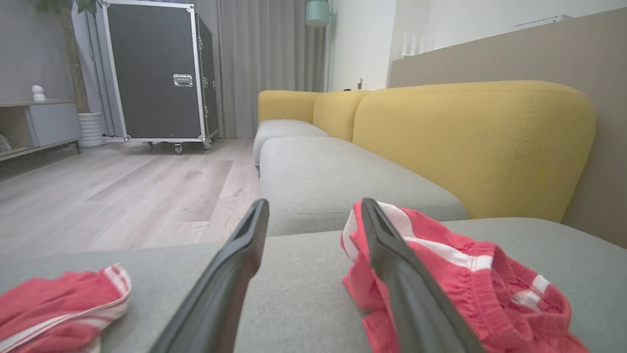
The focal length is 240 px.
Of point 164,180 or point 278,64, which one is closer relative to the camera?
point 164,180

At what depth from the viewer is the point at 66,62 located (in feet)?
7.667

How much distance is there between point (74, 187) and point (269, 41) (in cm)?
273.5

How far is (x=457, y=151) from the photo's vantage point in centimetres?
76.0

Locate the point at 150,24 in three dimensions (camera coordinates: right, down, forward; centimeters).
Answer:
(-134.9, -134.7, 191.2)

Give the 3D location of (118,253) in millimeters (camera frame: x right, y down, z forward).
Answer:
(-281, 95, 336)

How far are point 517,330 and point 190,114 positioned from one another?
2.559m

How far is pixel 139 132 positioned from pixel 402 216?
2629 mm

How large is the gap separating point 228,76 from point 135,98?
1.357 meters

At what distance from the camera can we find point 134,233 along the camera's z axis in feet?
3.349

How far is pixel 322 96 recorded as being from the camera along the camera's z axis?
2.406 metres

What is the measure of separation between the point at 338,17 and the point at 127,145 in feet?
9.189

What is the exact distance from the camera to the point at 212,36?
296.5 cm

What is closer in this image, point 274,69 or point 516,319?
point 516,319

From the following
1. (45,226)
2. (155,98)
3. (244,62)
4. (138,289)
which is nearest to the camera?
(138,289)

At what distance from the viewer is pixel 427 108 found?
0.907 m

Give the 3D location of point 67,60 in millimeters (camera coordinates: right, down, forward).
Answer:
(-2590, -1335, 2363)

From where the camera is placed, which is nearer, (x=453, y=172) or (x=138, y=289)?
(x=138, y=289)

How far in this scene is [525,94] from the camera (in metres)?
0.590

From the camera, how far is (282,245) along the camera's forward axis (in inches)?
14.12

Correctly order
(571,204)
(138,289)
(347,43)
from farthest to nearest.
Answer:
1. (347,43)
2. (571,204)
3. (138,289)

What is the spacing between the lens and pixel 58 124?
1891mm

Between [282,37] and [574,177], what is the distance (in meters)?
3.406
